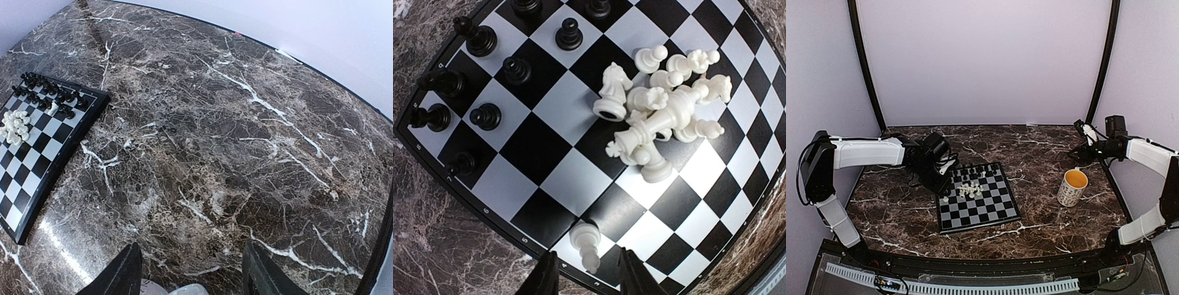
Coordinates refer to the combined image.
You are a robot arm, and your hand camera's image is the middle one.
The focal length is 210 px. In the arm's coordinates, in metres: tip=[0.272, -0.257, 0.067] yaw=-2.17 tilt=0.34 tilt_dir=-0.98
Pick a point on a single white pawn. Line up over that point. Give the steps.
Single white pawn: pixel (586, 246)
Spot straight below the gripper: (587, 251)
Offset right in the image ≈ 0.001 m
Offset up in the image ≈ -0.001 m
Image right, in the arm's axes = (cos(yaw), sin(yaw)) = (cos(-2.17), sin(-2.17)) = (-0.564, -0.826)
Image up, in the arm's axes = (-sin(yaw), cos(yaw)) = (0.826, -0.564)
Move = offset right * image right + offset up * image up = 0.001 * (-0.564, -0.826) + (-0.001) * (0.826, -0.564) = (-0.001, 0.000) m
Goal = tip + move = (0.272, -0.257) + (-0.001, 0.000) = (0.271, -0.257) m
Length of the move = sqrt((-0.001)^2 + 0.000^2) = 0.001 m
Lined up before moving (within 0.02 m)? 0.001 < 0.02, so yes
